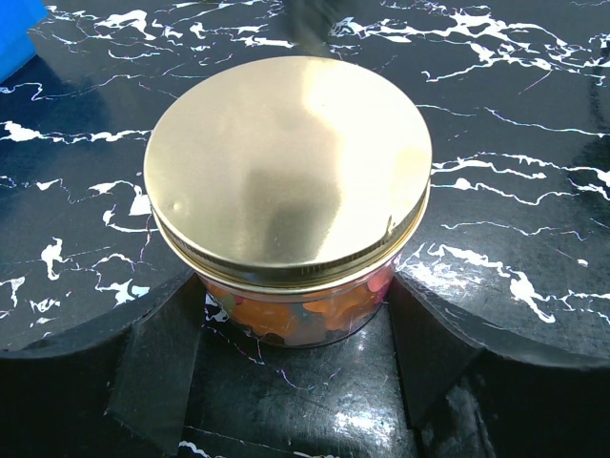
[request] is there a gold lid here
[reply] Yes
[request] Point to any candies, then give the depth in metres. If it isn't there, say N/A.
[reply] (295,310), 0.106 meters
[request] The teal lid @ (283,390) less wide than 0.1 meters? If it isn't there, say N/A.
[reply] N/A
